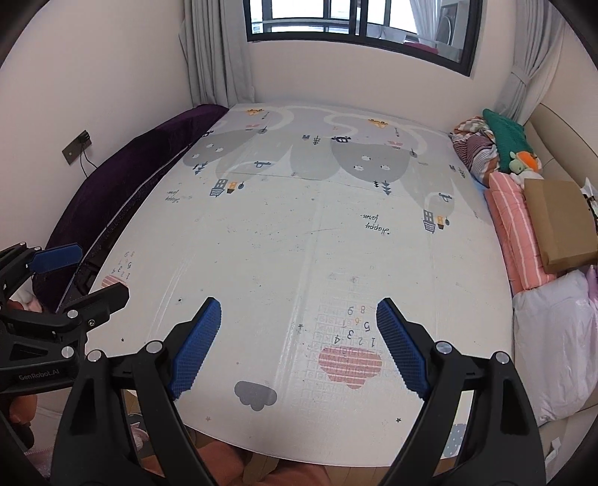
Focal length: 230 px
Prompt: What's the camera's distance to the spot at pixel 364,414? [cm]
Response: approximately 41.1 cm

Prompt: What distance separates the spot at pixel 144,87 from the camera? [cm]
Response: approximately 88.8 cm

Prompt: What's the range from the camera to the spot at pixel 492,257? [cm]
Response: approximately 65.2 cm

Prompt: What depth would a depth sensor at the camera report for the spot at pixel 406,229? [cm]
Response: approximately 72.3 cm

Prompt: From where this photo was taken, how far away is the spot at pixel 458,218? [cm]
Response: approximately 75.8 cm

Prompt: Out of the spot at pixel 477,262 and the spot at pixel 239,329, which one is the farther away?
Response: the spot at pixel 477,262

Prompt: So how far is the spot at pixel 144,87 from the spot at pixel 492,257? [cm]
Response: approximately 190.6 cm

Prompt: Now find how far the spot at pixel 239,329 is from the spot at pixel 364,414. [cm]
Response: approximately 38.0 cm

